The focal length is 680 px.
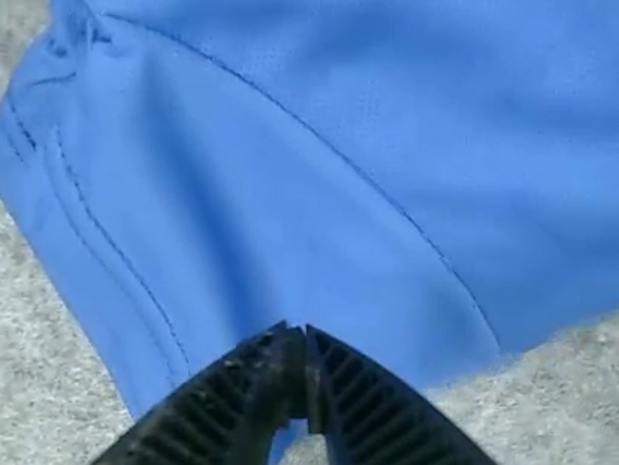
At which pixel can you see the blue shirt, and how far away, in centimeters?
[452, 102], 17.0 centimeters

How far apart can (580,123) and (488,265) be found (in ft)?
0.139

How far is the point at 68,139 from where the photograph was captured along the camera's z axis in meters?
0.167

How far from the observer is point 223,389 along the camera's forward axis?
0.365 feet

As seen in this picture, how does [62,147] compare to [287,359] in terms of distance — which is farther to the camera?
[62,147]

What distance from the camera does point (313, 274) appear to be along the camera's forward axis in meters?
0.183

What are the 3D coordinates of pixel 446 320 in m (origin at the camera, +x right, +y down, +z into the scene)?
(0.038, 0.024, 0.186)

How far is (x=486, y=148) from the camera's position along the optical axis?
173 mm

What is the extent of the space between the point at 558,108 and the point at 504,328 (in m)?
0.061

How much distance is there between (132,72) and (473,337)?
0.113 metres

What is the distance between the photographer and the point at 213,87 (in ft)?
0.547

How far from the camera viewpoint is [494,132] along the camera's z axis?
17.2cm

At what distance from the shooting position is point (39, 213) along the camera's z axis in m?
0.174

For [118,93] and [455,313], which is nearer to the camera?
[118,93]

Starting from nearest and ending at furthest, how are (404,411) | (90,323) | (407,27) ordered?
(404,411) < (407,27) < (90,323)

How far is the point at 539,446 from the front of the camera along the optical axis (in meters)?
0.206

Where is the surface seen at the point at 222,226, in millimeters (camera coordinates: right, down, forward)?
(-23, -2, 177)
